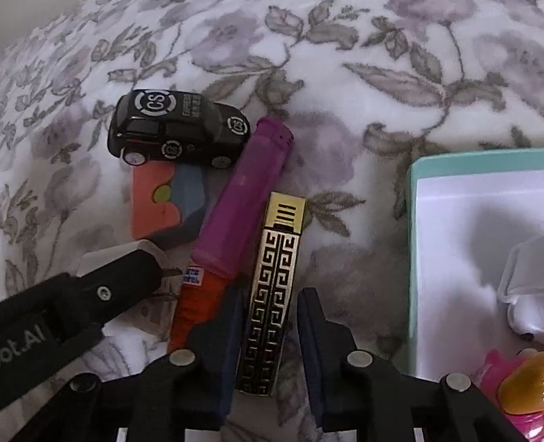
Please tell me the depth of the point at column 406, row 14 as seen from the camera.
Maybe 17.7 cm.
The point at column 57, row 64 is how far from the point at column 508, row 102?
45.8 cm
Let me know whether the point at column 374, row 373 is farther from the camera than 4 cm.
yep
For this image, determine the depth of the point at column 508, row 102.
That's 13.6 cm.
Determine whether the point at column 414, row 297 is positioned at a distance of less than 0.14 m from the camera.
yep
